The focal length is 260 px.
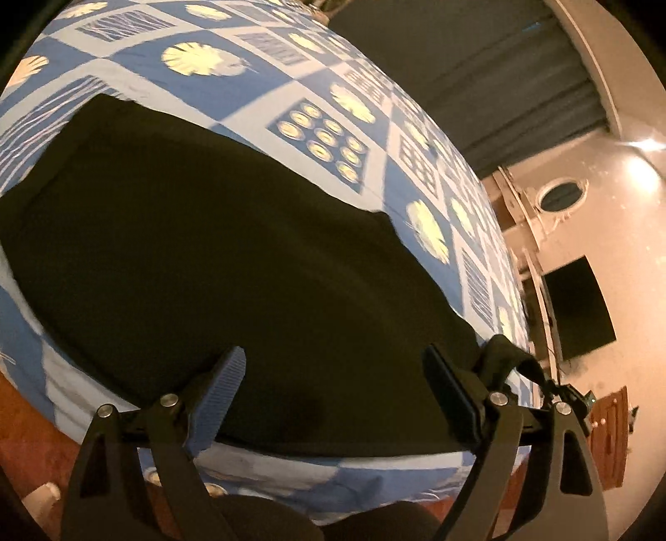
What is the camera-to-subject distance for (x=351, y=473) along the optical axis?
15.1 cm

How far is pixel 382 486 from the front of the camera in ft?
0.534

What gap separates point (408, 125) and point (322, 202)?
0.699 meters

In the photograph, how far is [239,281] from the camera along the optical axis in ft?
0.389

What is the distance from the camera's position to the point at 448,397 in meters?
0.075

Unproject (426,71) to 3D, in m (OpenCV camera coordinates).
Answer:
(0.918, -2.058, 1.799)

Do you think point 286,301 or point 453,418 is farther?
point 286,301

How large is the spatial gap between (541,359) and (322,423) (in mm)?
1932

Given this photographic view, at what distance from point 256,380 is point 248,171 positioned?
0.119 m

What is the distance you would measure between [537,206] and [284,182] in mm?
3026

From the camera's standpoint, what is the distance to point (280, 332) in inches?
4.84

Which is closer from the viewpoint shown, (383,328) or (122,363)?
(122,363)

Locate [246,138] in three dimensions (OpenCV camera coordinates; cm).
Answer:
(-8.4, -13.6, 21.2)

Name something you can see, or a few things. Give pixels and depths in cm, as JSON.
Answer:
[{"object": "black fabric pants", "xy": [217, 266], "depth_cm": 11.4}]

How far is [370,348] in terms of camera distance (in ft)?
0.496

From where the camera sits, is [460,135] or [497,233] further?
[460,135]

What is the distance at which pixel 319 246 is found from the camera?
159 mm

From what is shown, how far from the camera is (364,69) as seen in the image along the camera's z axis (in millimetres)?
739
